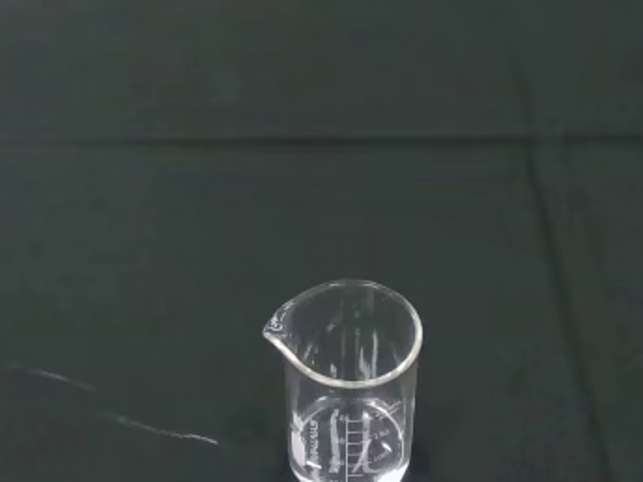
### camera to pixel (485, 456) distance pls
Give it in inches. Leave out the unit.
24

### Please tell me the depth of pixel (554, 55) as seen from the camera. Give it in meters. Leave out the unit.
0.88

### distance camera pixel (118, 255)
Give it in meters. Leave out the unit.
0.71

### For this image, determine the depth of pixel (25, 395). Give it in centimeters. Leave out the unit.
64

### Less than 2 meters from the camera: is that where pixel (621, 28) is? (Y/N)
Y.

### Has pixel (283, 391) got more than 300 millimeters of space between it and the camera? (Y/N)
Y.

